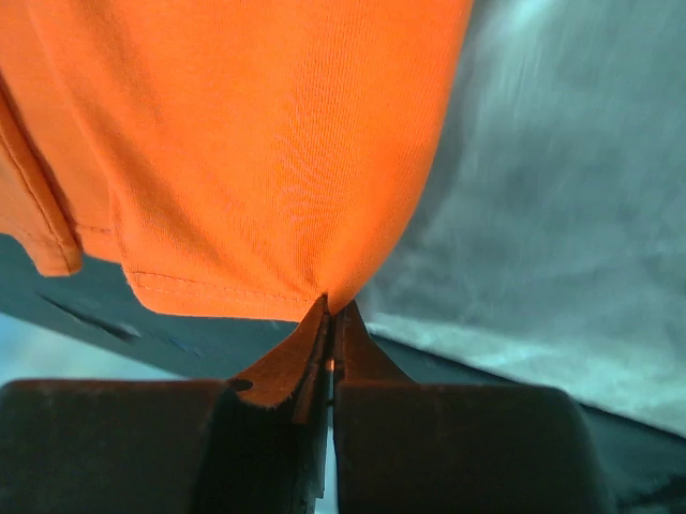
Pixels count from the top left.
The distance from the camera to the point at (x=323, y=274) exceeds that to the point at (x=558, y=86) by 5.1cm.
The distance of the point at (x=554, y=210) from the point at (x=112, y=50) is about 11.1cm.
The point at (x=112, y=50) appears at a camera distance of 9.8cm.
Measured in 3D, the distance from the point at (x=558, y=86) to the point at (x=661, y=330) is 8.2cm.
